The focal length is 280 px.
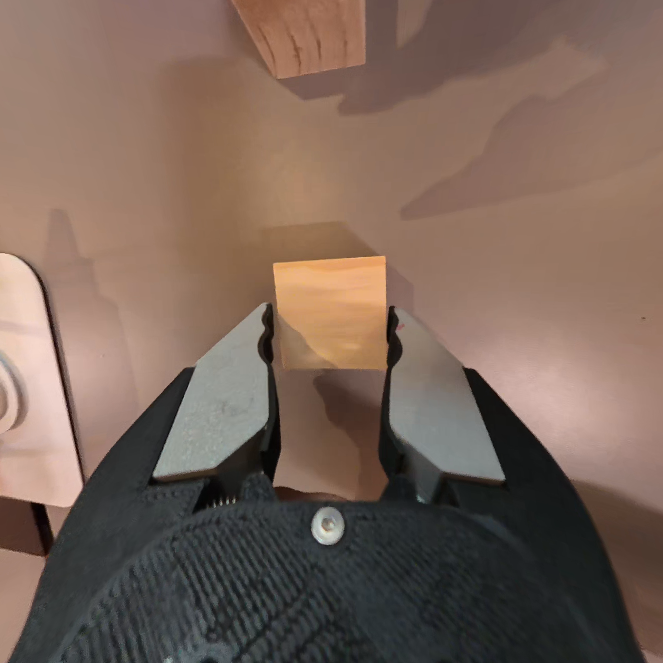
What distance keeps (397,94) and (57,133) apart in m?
0.222

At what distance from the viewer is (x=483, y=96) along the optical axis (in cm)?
14.0

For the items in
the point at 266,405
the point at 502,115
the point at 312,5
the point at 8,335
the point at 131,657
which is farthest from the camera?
the point at 8,335

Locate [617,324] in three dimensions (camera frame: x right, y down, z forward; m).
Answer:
(0.154, -0.004, 0.150)

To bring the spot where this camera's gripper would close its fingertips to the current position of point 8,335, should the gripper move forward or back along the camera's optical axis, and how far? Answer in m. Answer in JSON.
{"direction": "forward", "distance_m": 0.074}

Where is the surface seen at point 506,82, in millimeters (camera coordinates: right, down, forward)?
(86, -123, 138)

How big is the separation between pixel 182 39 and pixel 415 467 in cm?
24.6

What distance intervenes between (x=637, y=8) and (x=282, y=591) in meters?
0.246

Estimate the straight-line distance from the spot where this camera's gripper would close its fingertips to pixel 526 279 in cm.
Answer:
10.9

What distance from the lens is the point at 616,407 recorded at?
0.519ft

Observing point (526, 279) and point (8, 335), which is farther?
point (8, 335)

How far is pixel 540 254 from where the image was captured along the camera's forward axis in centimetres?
15.0

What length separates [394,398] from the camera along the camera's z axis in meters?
0.080

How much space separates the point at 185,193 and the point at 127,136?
0.051 m

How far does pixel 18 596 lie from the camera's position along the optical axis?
1.011 ft

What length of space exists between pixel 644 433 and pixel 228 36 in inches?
12.79

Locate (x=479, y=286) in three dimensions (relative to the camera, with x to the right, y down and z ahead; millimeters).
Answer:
(85, -26, 159)

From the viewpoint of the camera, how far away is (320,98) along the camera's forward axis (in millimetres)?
154

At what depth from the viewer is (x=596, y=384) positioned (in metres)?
0.158

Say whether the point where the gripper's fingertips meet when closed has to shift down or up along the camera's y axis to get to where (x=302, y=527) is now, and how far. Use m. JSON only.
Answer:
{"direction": "down", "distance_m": 0.049}

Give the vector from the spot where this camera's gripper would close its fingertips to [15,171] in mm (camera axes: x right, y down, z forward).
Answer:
(-226, -100, 46)

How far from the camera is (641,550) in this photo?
0.561 ft

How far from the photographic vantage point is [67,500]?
0.254 metres

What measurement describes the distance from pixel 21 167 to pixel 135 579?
288 millimetres

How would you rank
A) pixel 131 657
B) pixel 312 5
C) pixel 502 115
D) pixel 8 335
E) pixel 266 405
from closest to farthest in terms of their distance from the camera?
pixel 131 657 → pixel 266 405 → pixel 312 5 → pixel 502 115 → pixel 8 335

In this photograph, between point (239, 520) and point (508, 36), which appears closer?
point (239, 520)

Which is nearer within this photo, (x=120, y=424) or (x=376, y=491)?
(x=376, y=491)
